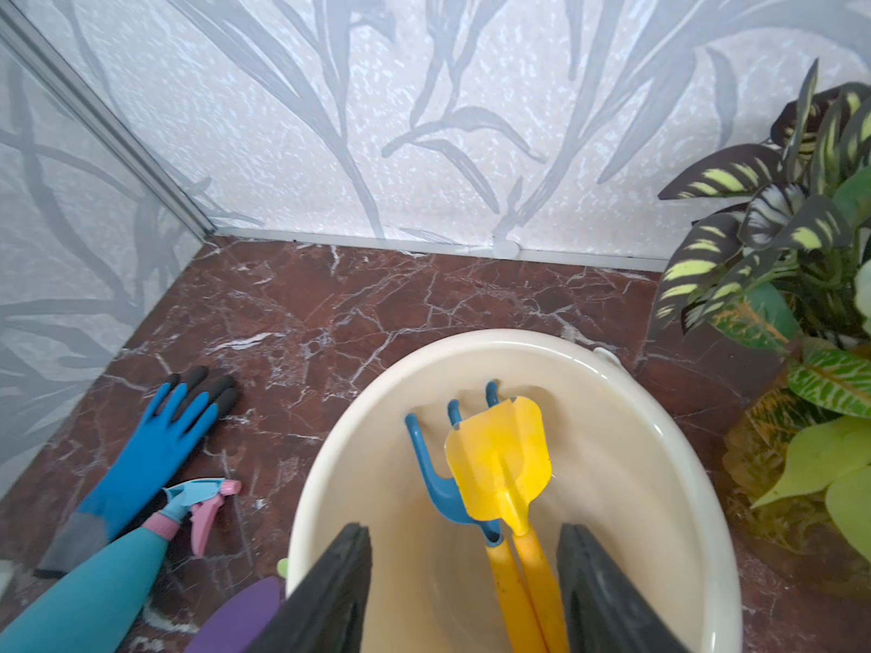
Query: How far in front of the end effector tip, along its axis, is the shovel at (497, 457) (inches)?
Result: I'd say 5.2 in.
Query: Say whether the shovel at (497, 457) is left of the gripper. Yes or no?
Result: No.
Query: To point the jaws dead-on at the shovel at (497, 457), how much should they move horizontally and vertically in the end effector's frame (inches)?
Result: You'd move 0.9 in right and 4.2 in down.
